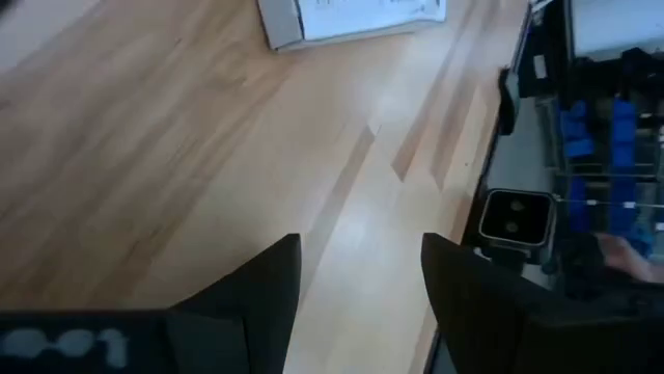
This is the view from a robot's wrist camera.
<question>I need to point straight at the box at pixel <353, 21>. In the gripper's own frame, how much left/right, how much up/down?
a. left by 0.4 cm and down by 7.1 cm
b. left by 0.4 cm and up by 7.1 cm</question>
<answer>b</answer>
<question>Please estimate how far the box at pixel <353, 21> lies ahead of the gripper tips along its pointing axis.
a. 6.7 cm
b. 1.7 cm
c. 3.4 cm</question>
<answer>c</answer>
